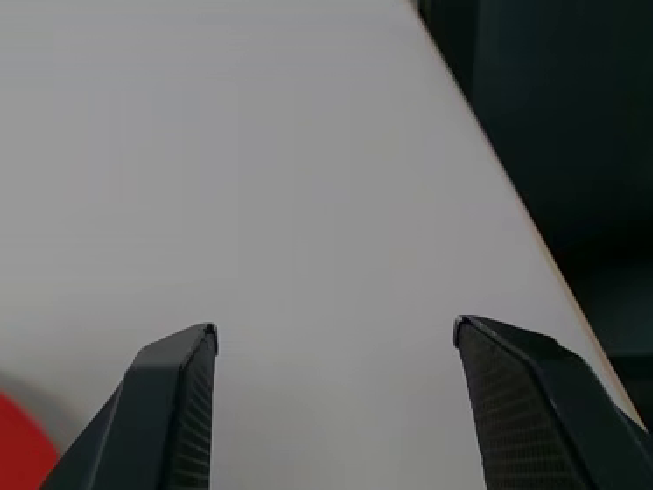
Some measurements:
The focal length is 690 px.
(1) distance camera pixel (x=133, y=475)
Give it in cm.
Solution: Depth: 6.3 centimetres.
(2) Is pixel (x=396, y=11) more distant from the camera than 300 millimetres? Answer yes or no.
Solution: yes
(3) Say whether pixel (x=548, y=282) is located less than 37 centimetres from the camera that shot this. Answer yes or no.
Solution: yes
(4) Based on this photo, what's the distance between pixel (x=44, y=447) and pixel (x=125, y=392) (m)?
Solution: About 0.134 metres.
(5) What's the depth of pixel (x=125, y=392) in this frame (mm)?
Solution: It's 73 millimetres away.
